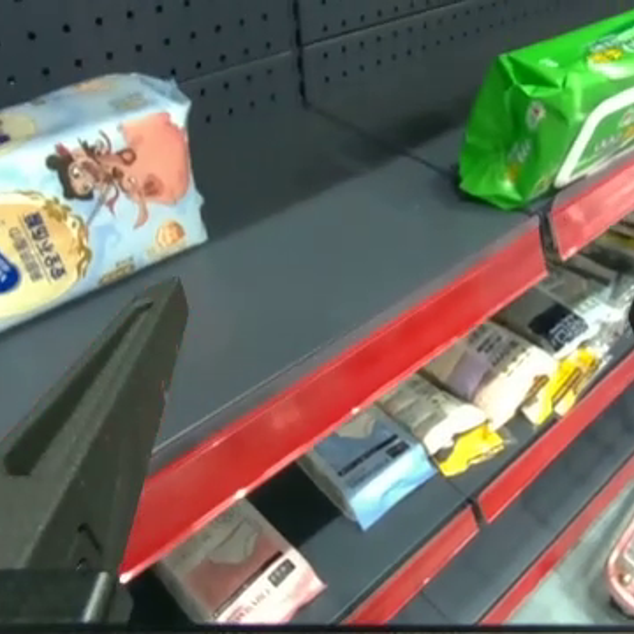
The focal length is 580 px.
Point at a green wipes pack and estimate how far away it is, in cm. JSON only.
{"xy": [592, 97], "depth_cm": 38.0}
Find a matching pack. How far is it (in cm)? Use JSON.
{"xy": [0, 222], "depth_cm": 32.1}
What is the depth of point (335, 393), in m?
0.349
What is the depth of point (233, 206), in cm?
46.4
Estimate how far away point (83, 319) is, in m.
0.368
